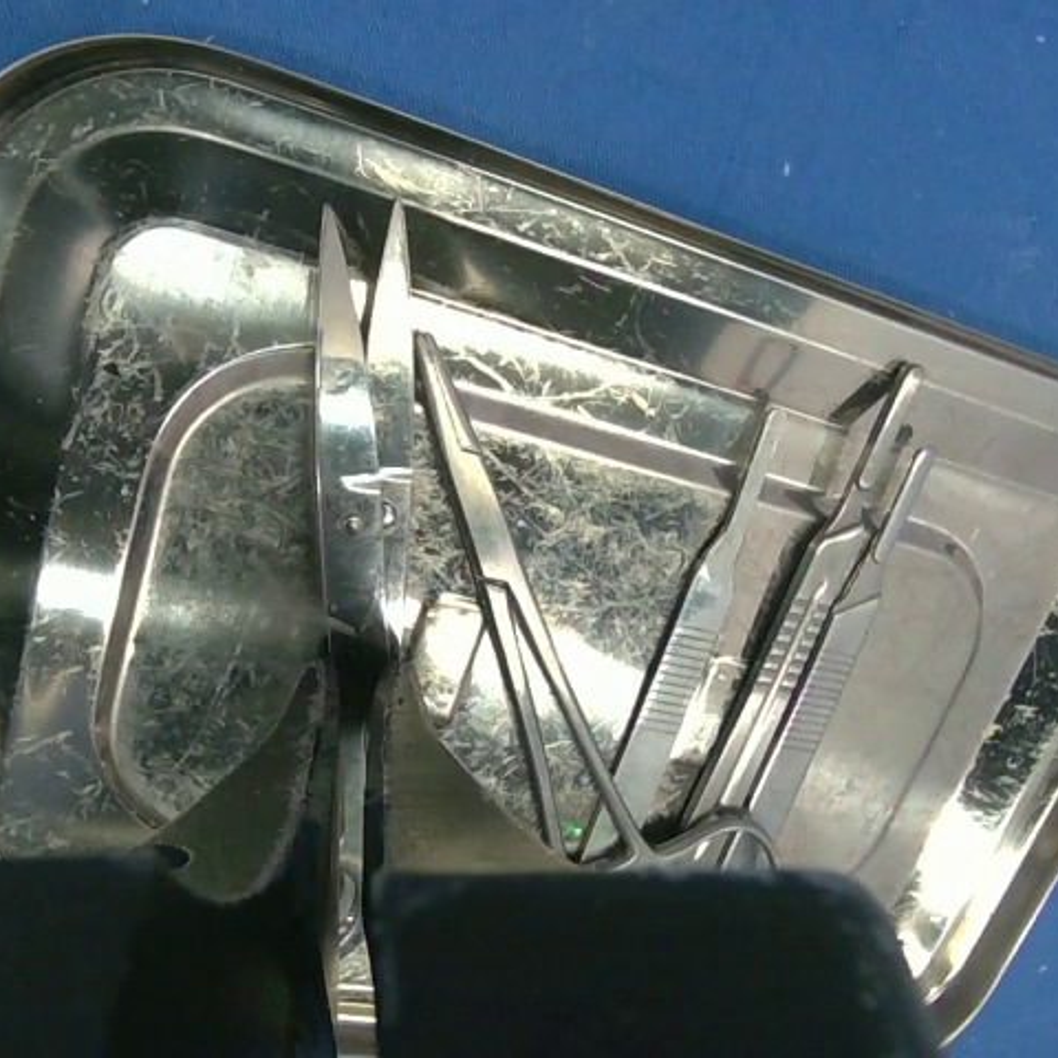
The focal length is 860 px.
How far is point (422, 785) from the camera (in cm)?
9.1
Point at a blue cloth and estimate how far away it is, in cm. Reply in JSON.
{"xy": [902, 144], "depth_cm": 14.4}
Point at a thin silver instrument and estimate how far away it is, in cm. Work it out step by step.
Location: (834, 552)
Edges: (711, 812), (920, 369)
Span in pixels = sqrt((920 - 711)^2 + (812 - 369)^2) = 490 px
True span: about 9.5 cm
Depth = focal length * true span / span in pixels = 860 * 9.5 / 490 = 16.7 cm
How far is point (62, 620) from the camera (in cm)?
14.2
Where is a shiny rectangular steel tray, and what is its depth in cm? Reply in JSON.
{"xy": [84, 611], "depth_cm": 14.2}
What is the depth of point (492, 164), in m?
0.130
